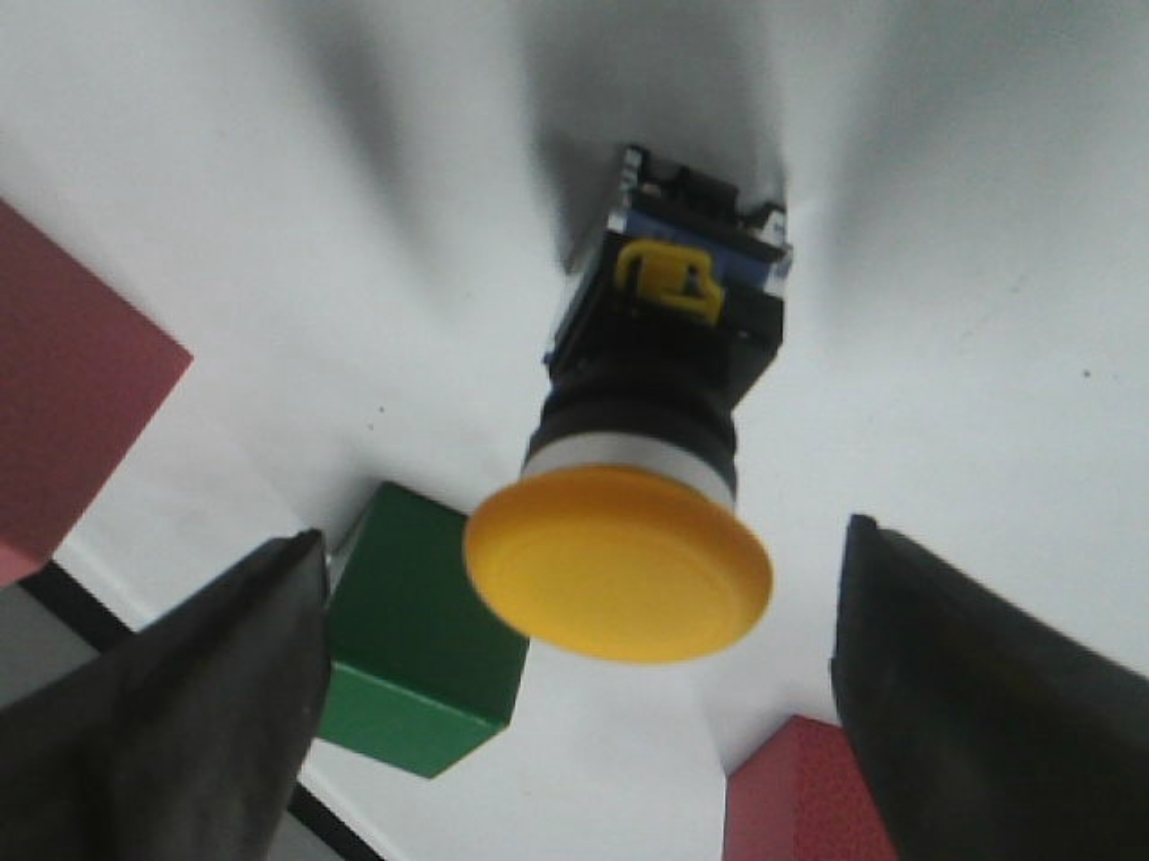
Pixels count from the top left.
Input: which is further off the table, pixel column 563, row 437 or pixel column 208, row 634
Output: It's pixel column 208, row 634.
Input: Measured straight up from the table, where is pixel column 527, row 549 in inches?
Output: It's 3.0 in up.
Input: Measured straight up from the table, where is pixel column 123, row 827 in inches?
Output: It's 4.5 in up.
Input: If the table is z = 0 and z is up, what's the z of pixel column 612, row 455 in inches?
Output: Its height is 2.5 in.
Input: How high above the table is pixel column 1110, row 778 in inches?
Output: It's 3.9 in up.
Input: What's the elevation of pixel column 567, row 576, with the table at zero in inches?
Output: It's 3.0 in up.
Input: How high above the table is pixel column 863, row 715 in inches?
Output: Its height is 3.1 in.
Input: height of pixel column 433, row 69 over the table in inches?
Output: It's 0.0 in up.
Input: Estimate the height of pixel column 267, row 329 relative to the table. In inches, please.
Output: It's 0.0 in up.
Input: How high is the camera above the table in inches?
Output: It's 5.2 in up.
